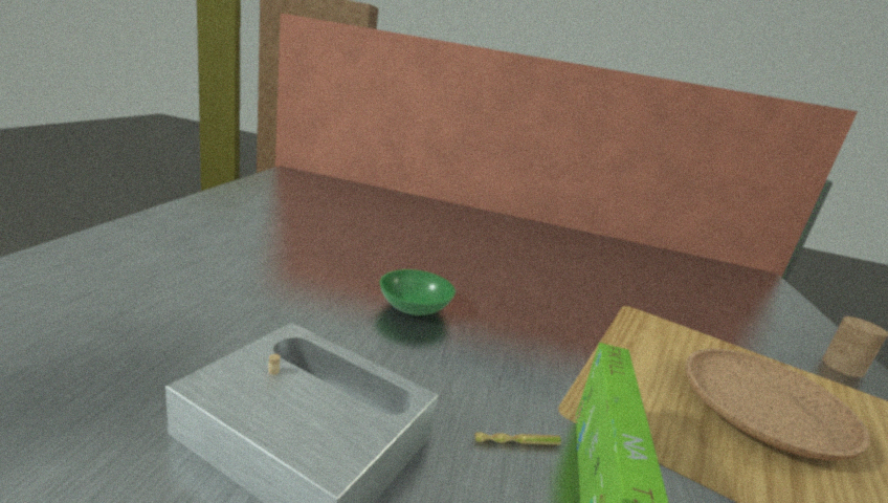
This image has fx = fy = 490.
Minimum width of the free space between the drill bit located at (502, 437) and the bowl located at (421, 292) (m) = 0.17
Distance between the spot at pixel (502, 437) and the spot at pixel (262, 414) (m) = 0.18
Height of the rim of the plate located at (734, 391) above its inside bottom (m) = 0.02
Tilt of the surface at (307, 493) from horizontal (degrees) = 90
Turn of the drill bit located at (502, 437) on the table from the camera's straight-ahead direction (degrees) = 79
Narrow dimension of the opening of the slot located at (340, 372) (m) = 0.03
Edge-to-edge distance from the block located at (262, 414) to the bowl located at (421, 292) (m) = 0.13
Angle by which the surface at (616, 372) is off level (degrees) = 0
